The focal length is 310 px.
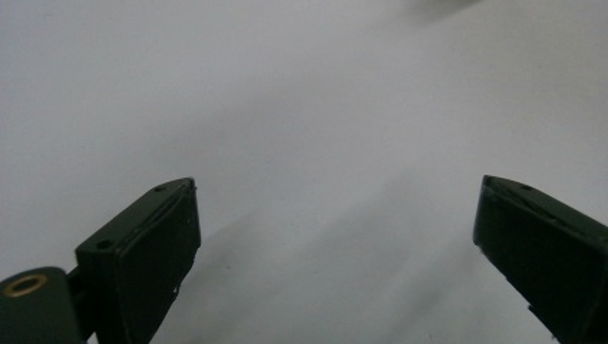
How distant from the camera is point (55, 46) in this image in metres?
0.16

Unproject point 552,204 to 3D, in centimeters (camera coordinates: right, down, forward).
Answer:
(5.8, 0.8, 7.2)

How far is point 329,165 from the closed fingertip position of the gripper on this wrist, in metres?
0.02

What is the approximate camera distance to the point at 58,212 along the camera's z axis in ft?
0.38

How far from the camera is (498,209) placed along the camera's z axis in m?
0.08

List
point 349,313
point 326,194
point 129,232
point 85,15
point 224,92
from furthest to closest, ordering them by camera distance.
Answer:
point 85,15
point 224,92
point 326,194
point 349,313
point 129,232

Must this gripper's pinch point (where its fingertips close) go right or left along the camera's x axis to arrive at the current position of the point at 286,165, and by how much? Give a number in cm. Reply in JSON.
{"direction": "left", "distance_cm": 1.8}

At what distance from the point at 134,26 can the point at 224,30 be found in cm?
5.0

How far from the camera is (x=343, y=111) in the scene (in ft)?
0.49

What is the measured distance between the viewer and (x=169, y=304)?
0.249 feet

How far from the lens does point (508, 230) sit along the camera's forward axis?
0.08 metres

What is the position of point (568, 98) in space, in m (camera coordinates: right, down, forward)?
(0.142, -0.039, 0.165)

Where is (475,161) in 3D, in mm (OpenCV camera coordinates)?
(78, -5, 139)

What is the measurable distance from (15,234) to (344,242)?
4.64 inches

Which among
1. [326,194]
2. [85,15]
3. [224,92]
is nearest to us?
[326,194]

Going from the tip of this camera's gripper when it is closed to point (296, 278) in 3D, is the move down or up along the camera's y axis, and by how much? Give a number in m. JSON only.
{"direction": "down", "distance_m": 0.031}

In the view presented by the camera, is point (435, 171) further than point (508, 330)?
Yes

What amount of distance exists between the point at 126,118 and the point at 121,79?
0.03 m

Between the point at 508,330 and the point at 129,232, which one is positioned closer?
the point at 129,232

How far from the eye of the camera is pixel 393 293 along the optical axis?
0.353 feet

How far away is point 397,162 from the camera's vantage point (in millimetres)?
136

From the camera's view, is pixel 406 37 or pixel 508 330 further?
pixel 406 37

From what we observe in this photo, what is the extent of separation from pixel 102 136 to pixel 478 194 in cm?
16.2

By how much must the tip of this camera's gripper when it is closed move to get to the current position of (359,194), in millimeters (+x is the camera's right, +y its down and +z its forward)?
(12, 3, 14)

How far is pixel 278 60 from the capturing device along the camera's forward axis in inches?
6.49

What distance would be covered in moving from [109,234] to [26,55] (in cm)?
15.2

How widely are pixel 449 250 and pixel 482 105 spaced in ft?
0.28
